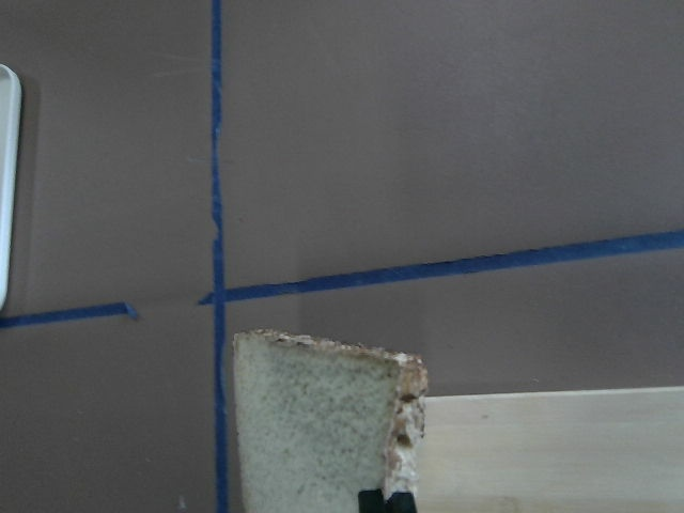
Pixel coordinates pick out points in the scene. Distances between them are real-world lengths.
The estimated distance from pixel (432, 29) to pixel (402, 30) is 2.4 cm.
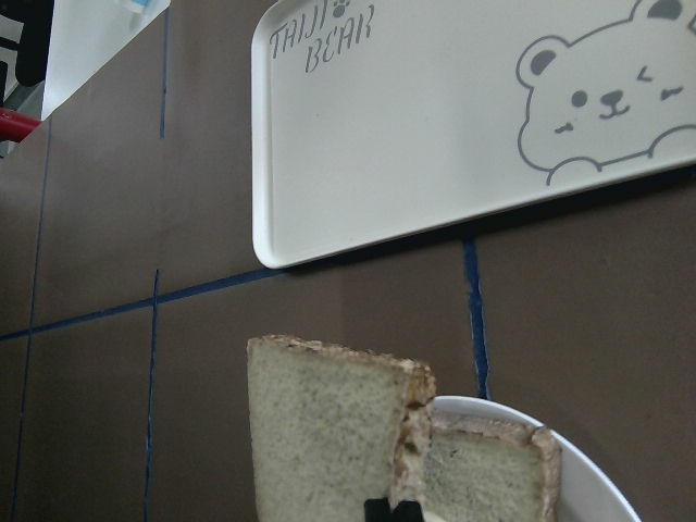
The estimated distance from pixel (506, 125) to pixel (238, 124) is 30.4 cm.
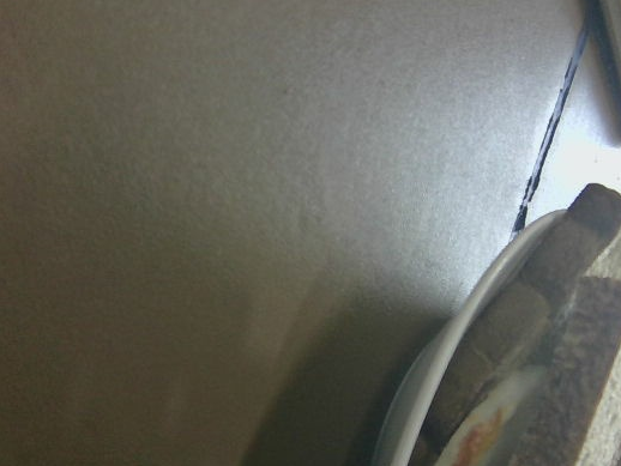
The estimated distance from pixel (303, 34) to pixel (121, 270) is 6.7 cm.
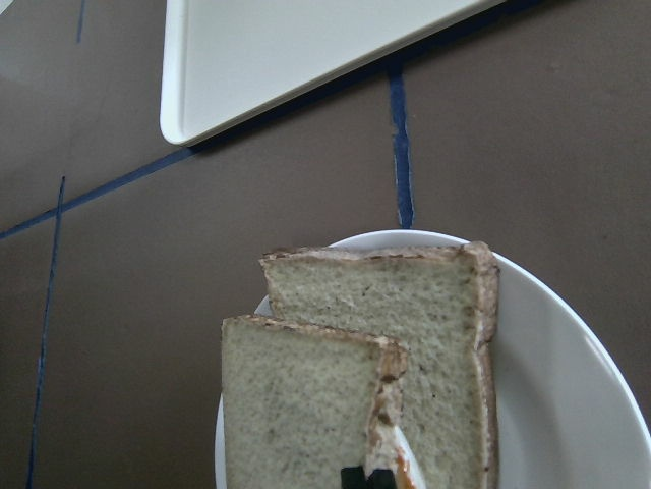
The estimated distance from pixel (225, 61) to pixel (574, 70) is 25.7 cm.
